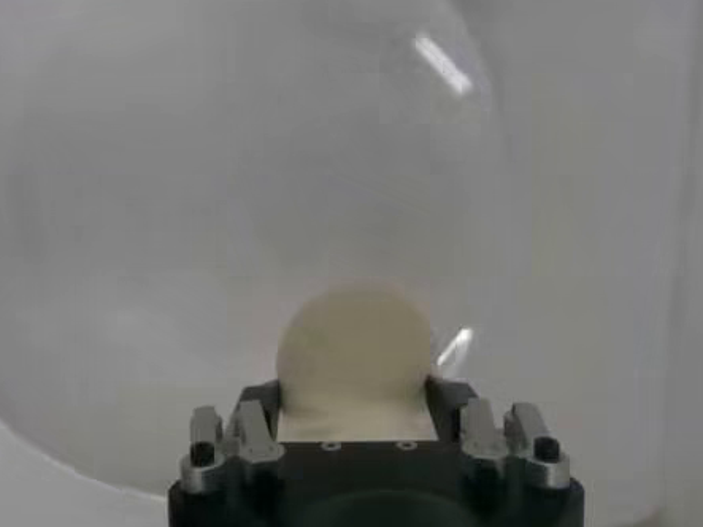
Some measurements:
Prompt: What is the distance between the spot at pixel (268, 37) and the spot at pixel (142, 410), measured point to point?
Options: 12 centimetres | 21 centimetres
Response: 21 centimetres

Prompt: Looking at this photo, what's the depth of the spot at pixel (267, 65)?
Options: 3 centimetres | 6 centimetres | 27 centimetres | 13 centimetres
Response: 27 centimetres

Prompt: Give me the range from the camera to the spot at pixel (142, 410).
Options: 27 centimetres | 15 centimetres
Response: 27 centimetres

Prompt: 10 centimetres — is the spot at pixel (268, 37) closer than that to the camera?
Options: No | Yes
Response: No

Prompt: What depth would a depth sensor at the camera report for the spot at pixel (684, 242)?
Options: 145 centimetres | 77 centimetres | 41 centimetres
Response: 41 centimetres

